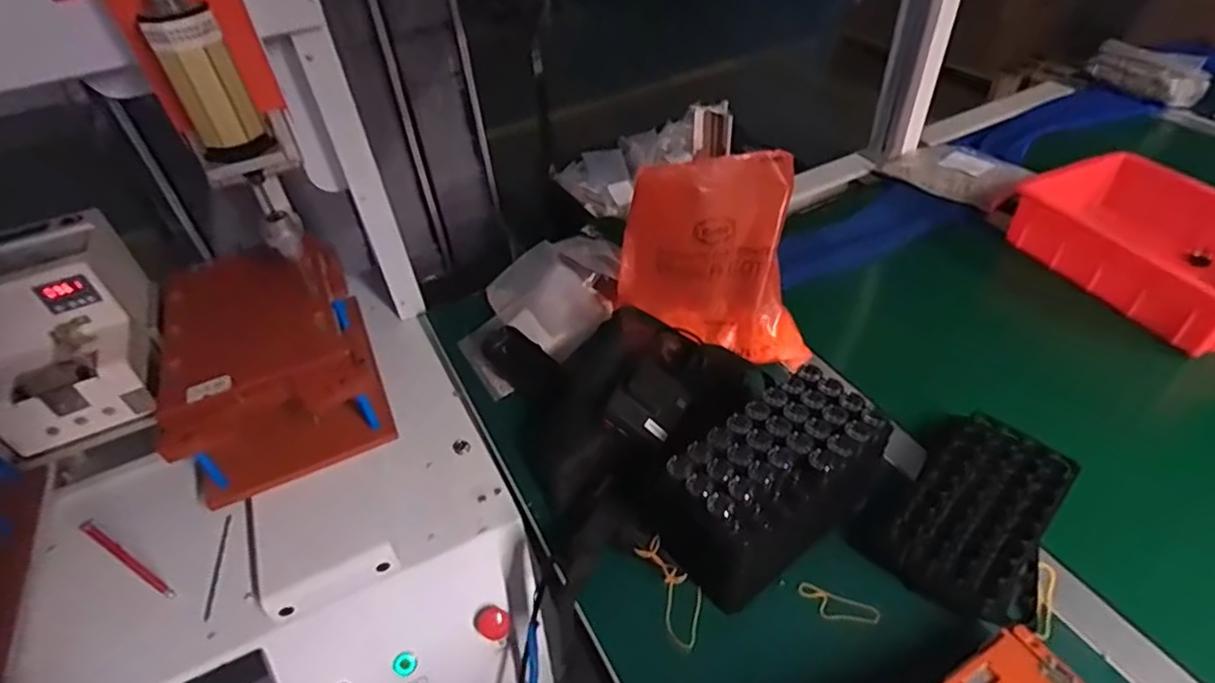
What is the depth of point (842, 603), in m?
0.56
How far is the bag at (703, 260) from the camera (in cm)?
72.6
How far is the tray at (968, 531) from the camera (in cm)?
59.0
